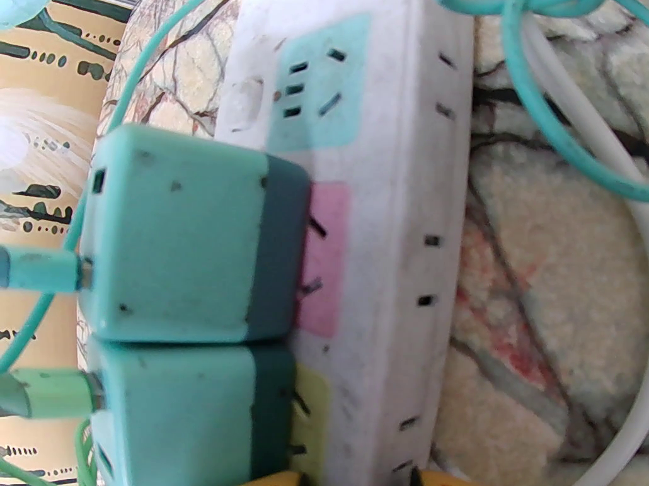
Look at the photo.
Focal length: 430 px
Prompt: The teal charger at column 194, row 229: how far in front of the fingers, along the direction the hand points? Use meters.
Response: I'd say 0.009 meters.

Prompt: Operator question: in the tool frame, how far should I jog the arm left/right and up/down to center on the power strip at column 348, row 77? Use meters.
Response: The gripper should go 0.006 meters left and 0.077 meters up.

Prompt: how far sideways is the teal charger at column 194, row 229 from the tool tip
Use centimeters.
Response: 3.3 centimeters left, more or less.

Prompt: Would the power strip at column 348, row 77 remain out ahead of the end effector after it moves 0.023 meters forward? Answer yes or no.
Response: yes

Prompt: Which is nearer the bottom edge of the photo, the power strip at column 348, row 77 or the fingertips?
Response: The fingertips are closer to the bottom edge than the power strip at column 348, row 77.

